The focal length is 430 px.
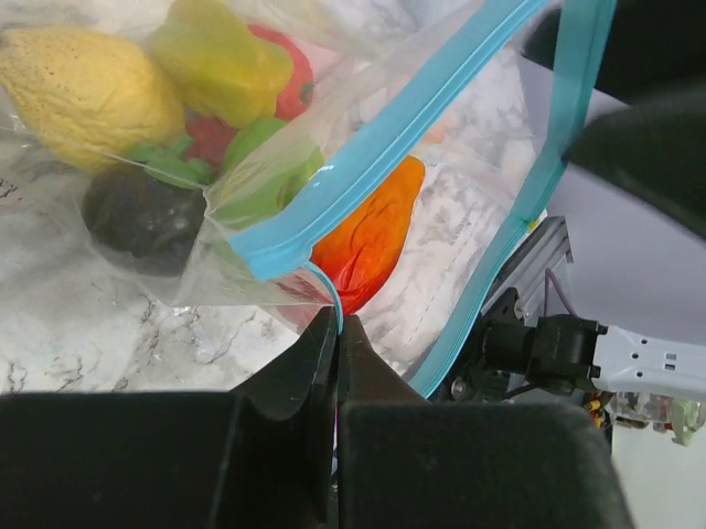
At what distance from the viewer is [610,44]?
133mm

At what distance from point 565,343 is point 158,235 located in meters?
0.432

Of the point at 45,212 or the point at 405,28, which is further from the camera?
the point at 405,28

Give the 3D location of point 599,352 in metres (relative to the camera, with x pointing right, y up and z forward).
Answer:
(0.258, -0.087, 0.454)

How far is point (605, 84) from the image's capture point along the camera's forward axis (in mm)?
142

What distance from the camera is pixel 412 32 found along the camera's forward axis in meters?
0.463

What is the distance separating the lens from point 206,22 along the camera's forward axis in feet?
0.715

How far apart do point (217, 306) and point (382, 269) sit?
15.4 cm

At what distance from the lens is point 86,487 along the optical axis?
0.097ft

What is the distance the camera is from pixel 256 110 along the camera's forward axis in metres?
0.219

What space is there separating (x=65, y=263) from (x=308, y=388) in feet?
0.772

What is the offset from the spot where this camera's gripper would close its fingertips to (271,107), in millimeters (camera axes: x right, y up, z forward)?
(-37, 102, 73)

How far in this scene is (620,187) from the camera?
0.101 metres

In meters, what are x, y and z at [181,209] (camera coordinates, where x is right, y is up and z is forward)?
(-0.088, 0.030, 0.218)

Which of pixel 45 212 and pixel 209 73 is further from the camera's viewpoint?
pixel 45 212

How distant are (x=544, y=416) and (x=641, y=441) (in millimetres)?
1316

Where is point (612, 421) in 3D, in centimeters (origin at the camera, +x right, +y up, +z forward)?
(60.4, -35.7, 100.4)

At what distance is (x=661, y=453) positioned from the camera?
105.4cm

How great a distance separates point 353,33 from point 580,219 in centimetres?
53.0

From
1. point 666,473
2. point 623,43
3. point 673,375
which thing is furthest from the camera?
point 666,473

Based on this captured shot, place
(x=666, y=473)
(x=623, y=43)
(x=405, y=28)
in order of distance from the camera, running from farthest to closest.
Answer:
1. (x=666, y=473)
2. (x=405, y=28)
3. (x=623, y=43)

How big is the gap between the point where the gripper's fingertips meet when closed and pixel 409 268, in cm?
33.0

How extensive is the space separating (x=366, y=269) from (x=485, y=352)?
0.402 meters

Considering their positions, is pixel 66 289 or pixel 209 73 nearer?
pixel 209 73

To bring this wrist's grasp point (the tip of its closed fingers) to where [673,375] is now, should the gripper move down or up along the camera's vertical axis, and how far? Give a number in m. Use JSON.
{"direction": "down", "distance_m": 0.083}

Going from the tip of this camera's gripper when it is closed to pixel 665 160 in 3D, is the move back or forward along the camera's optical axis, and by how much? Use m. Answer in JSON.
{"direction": "back", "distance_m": 0.054}

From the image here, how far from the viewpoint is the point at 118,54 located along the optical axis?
0.199 metres
